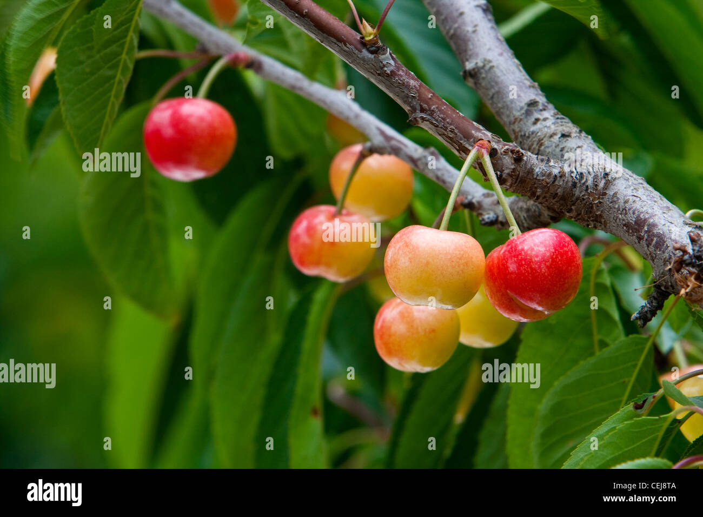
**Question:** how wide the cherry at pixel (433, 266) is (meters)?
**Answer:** Roughly 0.022 meters

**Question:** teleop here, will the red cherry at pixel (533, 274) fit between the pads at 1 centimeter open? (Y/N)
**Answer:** N

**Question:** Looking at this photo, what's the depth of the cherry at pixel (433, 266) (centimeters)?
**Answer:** Roughly 21.6 centimeters

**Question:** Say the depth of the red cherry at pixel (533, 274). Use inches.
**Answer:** Roughly 8.4 inches

